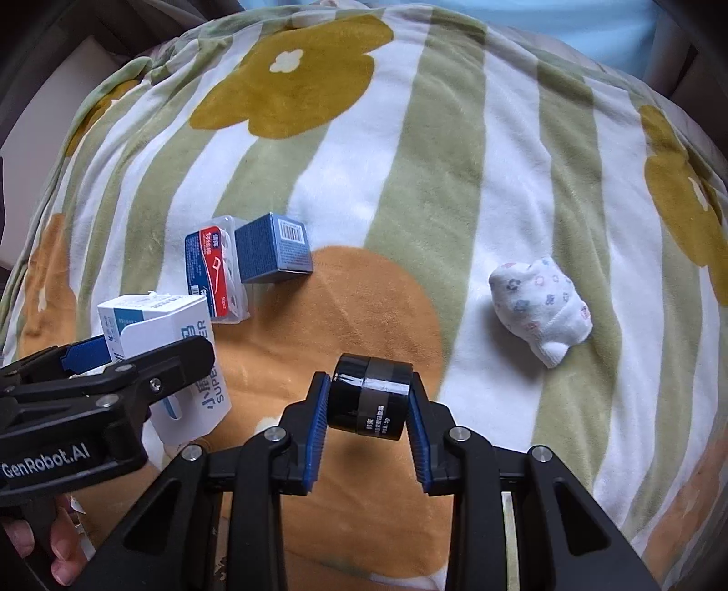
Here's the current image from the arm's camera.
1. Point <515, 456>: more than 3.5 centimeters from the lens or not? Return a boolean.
True
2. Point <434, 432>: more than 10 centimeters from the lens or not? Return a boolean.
False
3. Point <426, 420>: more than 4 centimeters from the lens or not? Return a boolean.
True
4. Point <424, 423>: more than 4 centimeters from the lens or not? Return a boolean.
True
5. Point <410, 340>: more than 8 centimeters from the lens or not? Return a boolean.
True
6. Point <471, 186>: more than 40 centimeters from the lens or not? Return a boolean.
False
